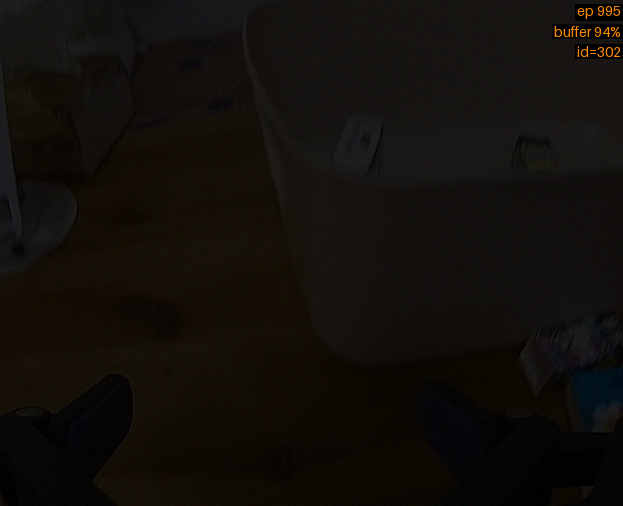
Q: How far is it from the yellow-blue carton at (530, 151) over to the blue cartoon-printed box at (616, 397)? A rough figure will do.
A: 182mm
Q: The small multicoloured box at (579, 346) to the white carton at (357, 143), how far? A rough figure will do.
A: 147mm
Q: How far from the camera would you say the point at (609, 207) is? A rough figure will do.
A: 174mm
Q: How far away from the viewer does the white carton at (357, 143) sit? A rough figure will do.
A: 267mm
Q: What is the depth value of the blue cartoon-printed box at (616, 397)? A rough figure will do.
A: 203mm
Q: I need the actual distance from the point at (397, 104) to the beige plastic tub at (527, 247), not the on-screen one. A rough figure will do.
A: 198mm
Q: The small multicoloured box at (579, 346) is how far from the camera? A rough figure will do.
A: 223mm
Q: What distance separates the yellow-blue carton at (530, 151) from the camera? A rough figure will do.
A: 331mm
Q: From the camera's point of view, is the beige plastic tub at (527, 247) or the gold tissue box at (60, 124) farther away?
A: the gold tissue box
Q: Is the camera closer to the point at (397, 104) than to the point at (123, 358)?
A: no
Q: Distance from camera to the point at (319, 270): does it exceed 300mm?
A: no
